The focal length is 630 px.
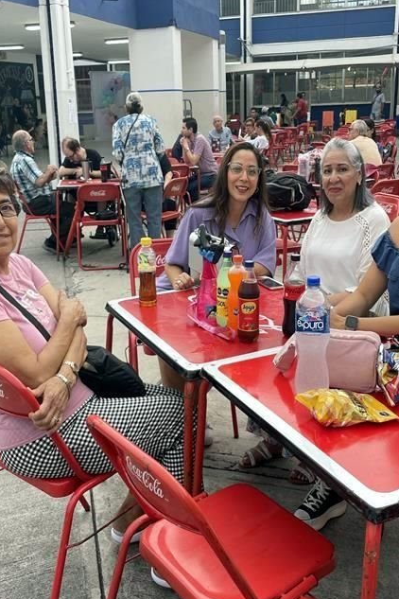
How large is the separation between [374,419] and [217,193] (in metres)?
1.61

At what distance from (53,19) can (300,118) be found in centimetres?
1214

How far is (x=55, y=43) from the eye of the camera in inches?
385

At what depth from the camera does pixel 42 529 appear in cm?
237

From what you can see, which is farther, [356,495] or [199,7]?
[199,7]

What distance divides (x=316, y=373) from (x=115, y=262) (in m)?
4.97

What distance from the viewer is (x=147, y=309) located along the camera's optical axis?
8.14 feet

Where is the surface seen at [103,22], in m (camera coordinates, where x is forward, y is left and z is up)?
(12.17, 1.85, 5.35)

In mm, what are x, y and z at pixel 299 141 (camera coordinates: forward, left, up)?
(16499, -2627, 4153)

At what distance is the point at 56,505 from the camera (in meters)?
2.50

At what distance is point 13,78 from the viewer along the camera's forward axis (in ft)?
69.3

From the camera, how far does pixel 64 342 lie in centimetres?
203

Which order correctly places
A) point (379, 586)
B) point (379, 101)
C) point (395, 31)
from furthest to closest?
point (395, 31) > point (379, 101) > point (379, 586)

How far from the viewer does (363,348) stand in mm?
1627

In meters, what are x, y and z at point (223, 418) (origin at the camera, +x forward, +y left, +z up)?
(3.17, -0.12, -0.61)

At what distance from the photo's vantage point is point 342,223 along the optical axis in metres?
2.80

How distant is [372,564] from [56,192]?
223 inches

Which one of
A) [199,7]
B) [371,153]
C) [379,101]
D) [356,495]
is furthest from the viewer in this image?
[379,101]

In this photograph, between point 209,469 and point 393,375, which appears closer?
point 393,375

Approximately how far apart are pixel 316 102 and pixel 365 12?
142 inches

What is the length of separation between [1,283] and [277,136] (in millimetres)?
12835

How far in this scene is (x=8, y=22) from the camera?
40.0 ft
